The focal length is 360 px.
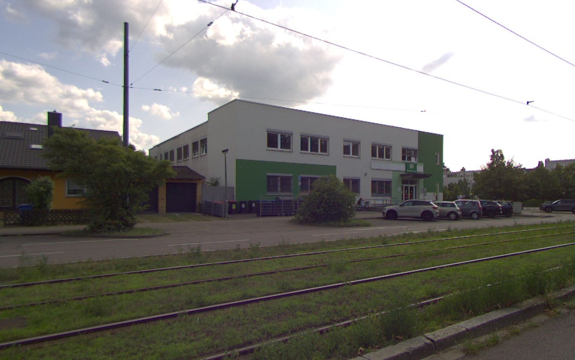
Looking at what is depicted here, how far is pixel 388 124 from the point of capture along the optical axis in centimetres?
4120

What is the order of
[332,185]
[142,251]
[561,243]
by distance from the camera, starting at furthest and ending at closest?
[332,185], [561,243], [142,251]

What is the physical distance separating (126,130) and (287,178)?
1581cm

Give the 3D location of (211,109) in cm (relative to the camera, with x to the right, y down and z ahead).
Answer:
(-716, -633, 3483)

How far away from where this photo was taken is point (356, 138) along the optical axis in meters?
38.3

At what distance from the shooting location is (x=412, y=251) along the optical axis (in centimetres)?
928

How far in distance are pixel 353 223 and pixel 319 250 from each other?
1202 centimetres

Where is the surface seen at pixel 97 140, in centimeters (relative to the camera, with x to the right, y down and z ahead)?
(-872, -172, 1711)

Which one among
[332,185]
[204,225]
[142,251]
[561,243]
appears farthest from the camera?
[332,185]

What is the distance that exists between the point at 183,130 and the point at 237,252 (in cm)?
3560

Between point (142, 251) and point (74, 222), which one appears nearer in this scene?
point (142, 251)

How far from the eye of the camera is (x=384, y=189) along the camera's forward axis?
40.9 m

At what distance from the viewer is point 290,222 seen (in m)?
21.1

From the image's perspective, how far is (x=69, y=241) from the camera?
1255 centimetres

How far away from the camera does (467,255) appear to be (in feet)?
29.0

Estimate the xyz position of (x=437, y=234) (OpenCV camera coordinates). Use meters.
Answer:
(5.62, 1.95, 13.26)

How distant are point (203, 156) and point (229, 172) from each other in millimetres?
6566

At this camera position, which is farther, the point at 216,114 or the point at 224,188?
the point at 216,114

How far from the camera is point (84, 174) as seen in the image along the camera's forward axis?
660 inches

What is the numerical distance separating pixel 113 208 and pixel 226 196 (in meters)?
14.1

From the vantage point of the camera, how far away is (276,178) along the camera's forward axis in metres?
33.1

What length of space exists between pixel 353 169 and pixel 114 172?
84.4ft
